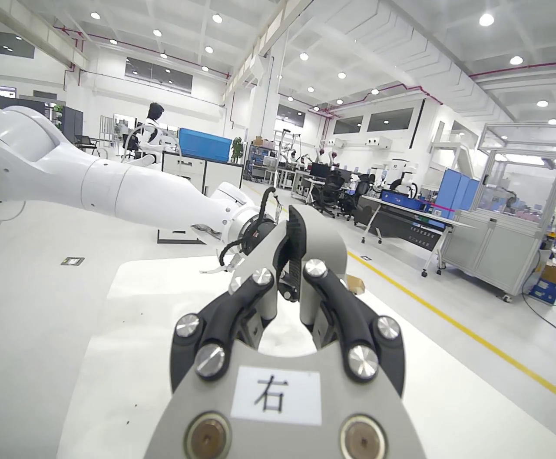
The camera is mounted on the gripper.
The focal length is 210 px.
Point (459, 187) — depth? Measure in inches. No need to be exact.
Its depth is about 131 in.
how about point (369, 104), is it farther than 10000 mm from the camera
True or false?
false
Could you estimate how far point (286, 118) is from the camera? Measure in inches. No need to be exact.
Maybe 248 in.
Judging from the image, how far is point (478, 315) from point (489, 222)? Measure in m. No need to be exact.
About 1.14 m.
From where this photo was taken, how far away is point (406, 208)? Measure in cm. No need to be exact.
Depth: 252 cm.
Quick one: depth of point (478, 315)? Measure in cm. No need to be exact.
Point (478, 315) sits about 167 cm away.
